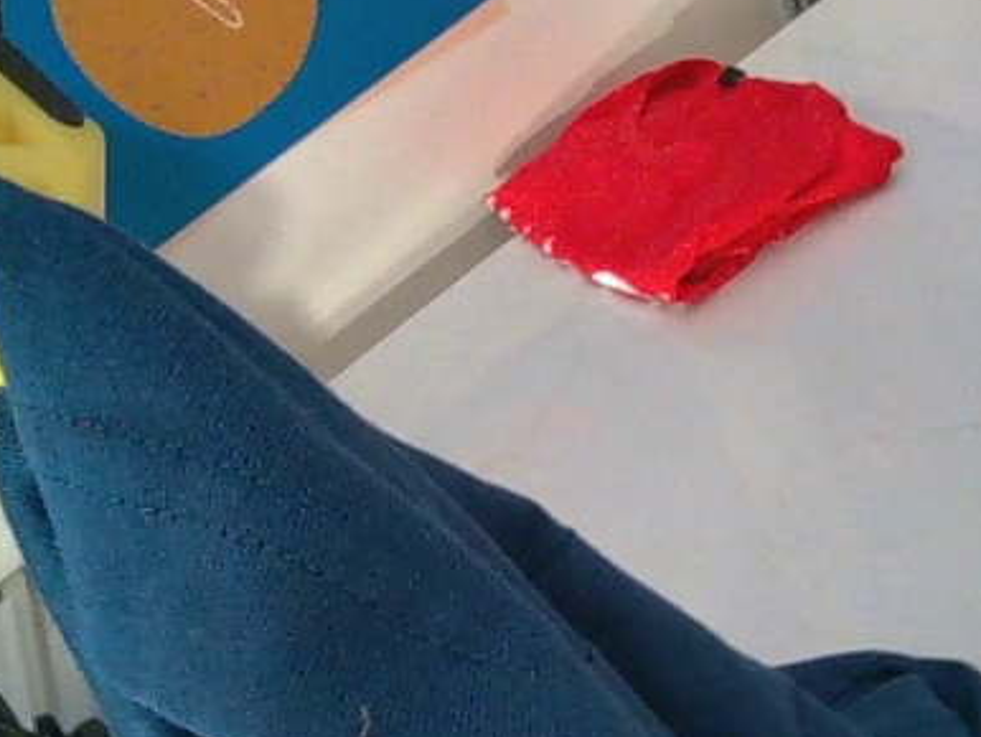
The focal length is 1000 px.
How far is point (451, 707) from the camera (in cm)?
10.4
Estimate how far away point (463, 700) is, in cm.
10.5
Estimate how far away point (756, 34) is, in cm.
83.1
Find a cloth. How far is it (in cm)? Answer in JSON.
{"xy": [702, 163], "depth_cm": 62.7}
